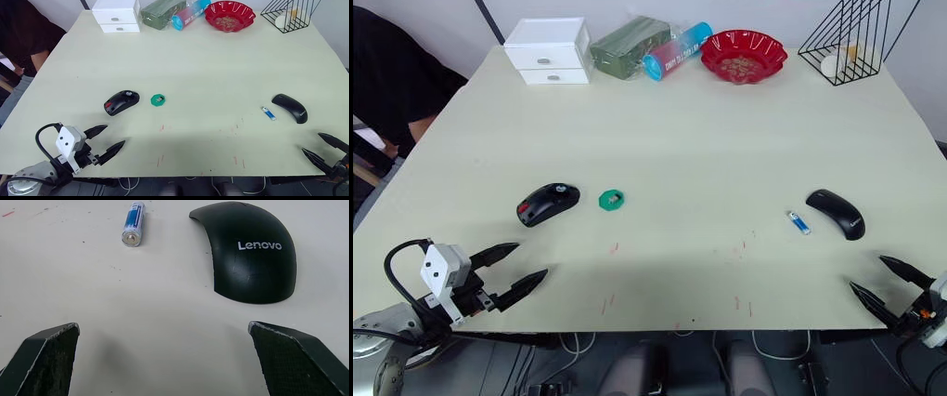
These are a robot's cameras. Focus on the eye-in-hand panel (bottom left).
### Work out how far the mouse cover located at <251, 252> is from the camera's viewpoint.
around 14.5 centimetres

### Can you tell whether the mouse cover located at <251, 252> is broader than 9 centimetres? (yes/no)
no

